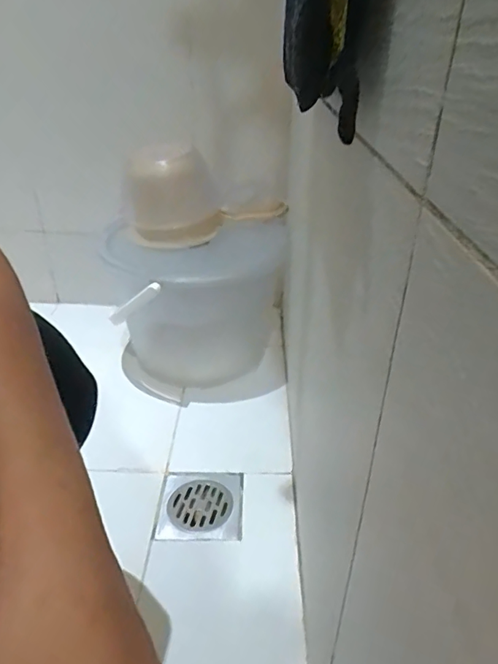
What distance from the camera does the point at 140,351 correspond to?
0.849m

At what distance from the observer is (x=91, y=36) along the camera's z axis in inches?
37.12

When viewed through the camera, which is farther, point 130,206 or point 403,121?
point 130,206

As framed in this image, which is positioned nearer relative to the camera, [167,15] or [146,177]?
[146,177]

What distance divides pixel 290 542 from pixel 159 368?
38.1 cm

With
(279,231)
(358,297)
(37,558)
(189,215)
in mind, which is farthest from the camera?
(279,231)

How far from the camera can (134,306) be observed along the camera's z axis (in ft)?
2.621

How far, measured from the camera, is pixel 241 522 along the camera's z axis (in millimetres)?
599

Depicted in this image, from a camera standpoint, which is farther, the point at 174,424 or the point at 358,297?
the point at 174,424

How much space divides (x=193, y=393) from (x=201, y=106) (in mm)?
475

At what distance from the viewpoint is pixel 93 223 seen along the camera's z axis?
2.837 ft

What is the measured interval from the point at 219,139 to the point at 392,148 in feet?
2.195

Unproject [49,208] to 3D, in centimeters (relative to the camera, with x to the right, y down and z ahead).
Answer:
(-37.9, -23.5, 93.3)

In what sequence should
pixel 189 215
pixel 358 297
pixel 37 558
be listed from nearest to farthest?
pixel 37 558 < pixel 358 297 < pixel 189 215

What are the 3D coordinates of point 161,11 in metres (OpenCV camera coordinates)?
(-0.149, -0.546, 0.832)

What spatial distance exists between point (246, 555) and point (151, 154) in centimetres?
58.5

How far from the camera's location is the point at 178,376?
32.24 inches

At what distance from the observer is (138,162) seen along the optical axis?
2.483ft

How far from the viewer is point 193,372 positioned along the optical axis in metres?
0.805

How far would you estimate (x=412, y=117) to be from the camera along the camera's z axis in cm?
17.8

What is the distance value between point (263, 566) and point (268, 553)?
16 mm

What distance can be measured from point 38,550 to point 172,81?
0.841 metres

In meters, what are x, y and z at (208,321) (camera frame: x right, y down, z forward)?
(-0.063, -0.016, 0.757)
